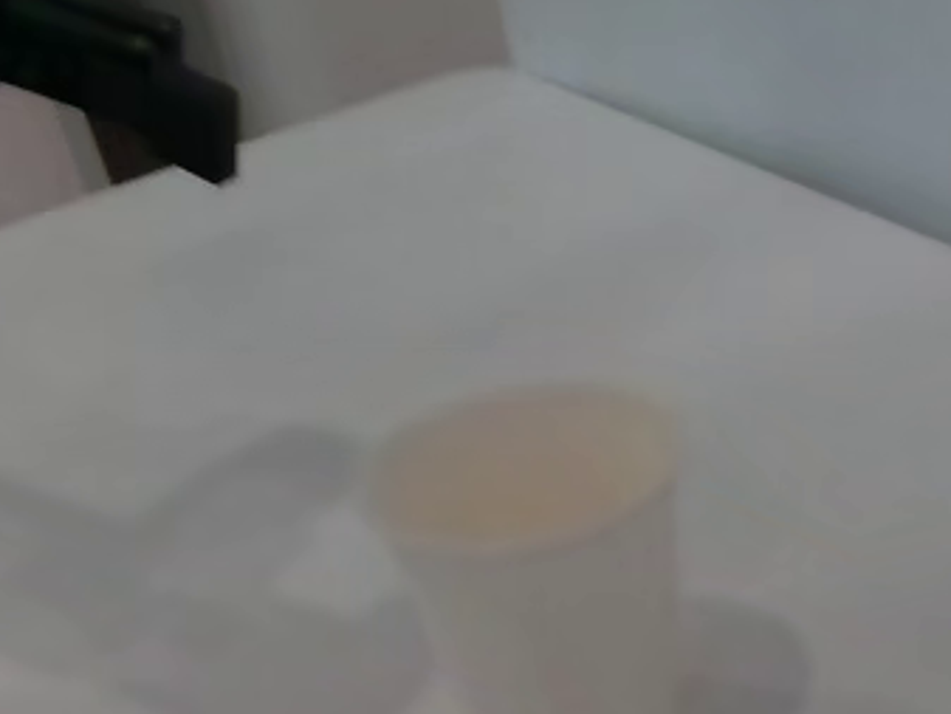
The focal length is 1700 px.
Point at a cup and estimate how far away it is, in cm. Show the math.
Pixel: (540, 579)
Edges: (417, 594), (679, 583)
Apparent span = sqrt((679 - 417)**2 + (594 - 583)**2) = 262 px
Actual span ~ 6.0 cm
Distance from the camera = focal length * actual span / apparent span = 1700 * 6.0 / 262 = 38.9 cm
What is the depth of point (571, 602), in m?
0.371
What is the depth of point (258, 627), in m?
0.483
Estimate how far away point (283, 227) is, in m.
0.729
